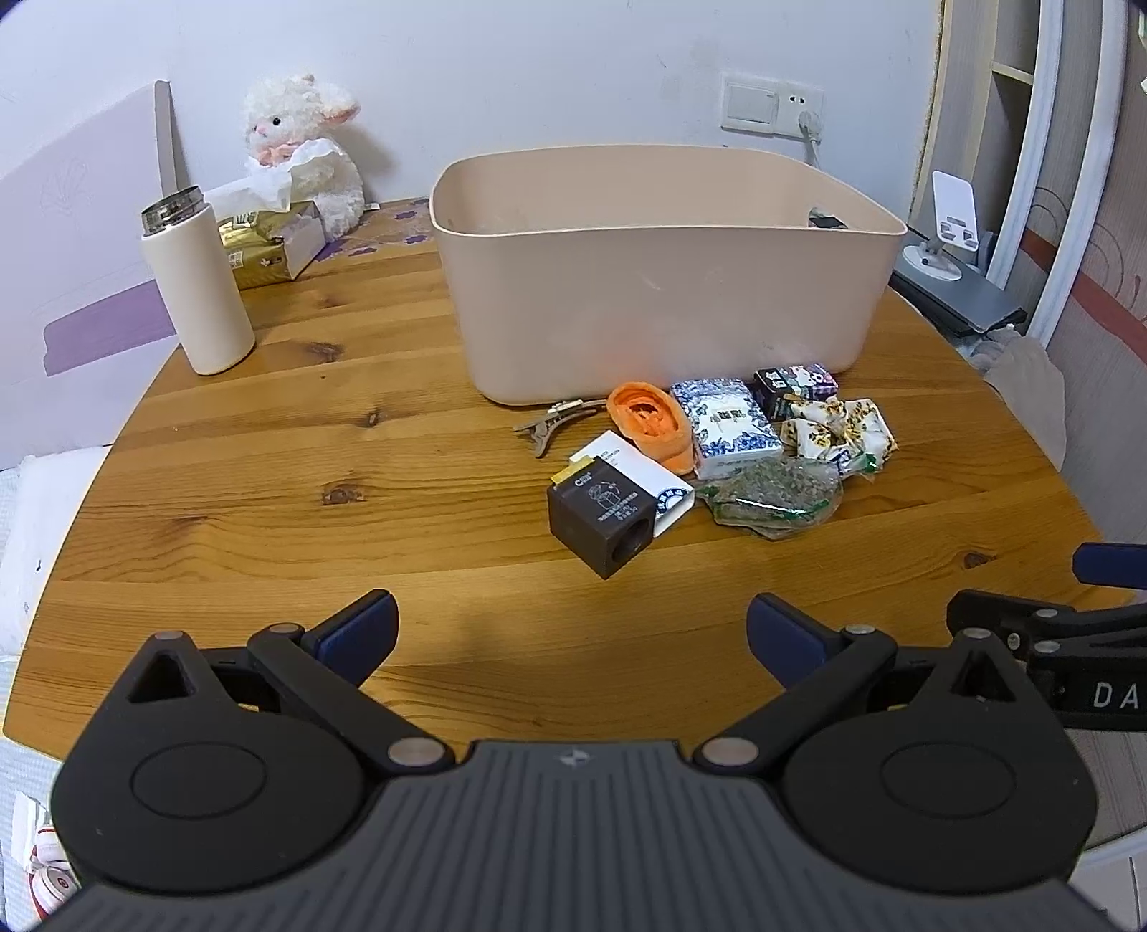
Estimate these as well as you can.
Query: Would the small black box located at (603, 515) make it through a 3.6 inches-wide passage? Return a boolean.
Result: True
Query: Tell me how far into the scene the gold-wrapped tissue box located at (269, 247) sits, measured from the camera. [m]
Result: About 0.463 meters.
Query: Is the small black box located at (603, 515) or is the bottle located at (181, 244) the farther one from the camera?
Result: The bottle.
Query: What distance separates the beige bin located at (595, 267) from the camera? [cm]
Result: About 24.9 centimeters.
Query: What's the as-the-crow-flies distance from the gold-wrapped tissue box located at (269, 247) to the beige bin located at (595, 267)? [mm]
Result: About 416 millimeters.
